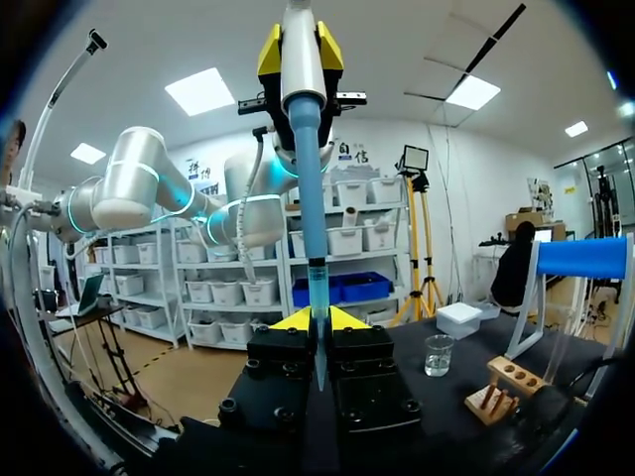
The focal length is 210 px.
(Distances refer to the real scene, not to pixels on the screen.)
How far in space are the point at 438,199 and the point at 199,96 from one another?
301.9cm

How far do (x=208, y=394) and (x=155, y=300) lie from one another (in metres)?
1.35

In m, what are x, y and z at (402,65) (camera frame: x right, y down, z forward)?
(0.776, -1.587, 1.429)

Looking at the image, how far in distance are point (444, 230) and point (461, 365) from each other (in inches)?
94.34

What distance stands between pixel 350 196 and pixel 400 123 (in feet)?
5.01

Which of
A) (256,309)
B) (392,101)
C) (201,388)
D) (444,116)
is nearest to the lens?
(201,388)

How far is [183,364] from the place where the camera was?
4.480ft

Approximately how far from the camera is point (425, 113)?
223.9 centimetres

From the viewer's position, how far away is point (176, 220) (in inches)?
71.97

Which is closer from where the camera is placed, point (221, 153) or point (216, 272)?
point (216, 272)

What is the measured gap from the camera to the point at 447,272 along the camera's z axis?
2.32m

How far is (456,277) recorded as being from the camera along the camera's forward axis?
2.32 m

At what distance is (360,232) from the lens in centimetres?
173.7

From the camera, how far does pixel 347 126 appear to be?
2426mm

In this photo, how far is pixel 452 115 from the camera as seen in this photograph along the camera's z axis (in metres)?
2.17

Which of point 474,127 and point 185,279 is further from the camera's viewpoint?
point 474,127

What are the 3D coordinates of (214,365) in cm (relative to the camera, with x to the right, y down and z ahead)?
(-99.2, 124.9, 146.6)

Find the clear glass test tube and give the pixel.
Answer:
(317, 298)
